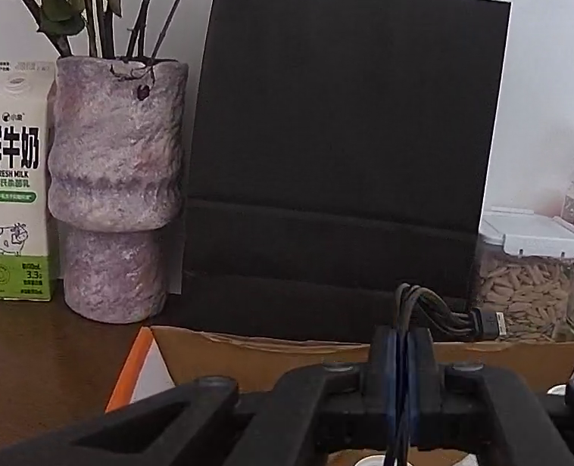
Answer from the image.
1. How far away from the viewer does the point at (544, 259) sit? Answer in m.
Around 0.483m.
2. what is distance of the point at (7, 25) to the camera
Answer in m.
It's roughly 0.561m from the lens.
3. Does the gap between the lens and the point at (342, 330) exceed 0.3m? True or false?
True.
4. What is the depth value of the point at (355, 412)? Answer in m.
I'd estimate 0.095m.
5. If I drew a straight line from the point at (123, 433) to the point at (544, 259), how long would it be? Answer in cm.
They're about 47.7cm apart.
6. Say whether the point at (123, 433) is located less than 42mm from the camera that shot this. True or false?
False.
